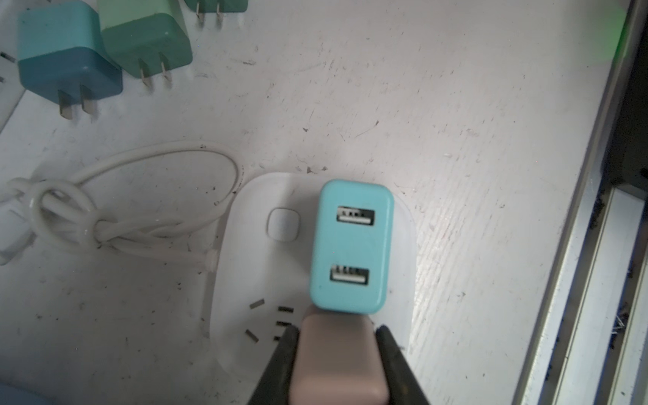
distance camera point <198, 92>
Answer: 6.7 inches
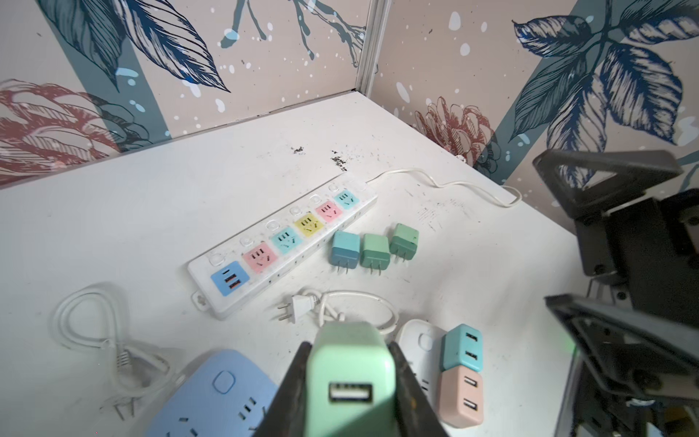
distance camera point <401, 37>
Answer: 26.3 inches
